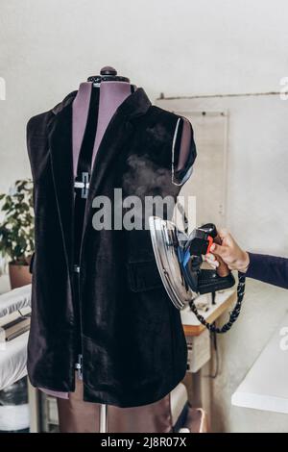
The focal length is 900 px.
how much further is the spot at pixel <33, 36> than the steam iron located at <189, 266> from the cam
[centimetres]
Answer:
~79cm
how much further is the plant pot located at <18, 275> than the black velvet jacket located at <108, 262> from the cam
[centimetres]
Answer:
~72cm
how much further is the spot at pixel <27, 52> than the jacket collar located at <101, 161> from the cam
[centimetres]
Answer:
~85cm
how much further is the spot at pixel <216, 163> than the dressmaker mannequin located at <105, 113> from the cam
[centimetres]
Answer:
~76cm
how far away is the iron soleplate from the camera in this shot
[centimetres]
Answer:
~211cm
